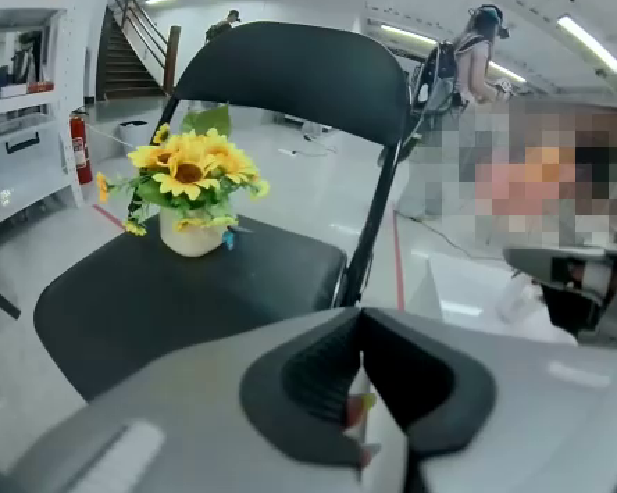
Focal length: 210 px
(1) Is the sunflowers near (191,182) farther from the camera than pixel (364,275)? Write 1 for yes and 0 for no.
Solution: 0
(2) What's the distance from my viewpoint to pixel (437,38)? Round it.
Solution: About 241 cm.
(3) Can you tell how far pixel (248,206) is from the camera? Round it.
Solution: About 127 cm.
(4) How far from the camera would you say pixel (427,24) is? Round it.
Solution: About 230 cm.
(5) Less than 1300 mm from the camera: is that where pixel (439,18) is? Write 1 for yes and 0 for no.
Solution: 0
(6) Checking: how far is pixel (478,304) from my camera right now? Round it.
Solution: About 28 cm.
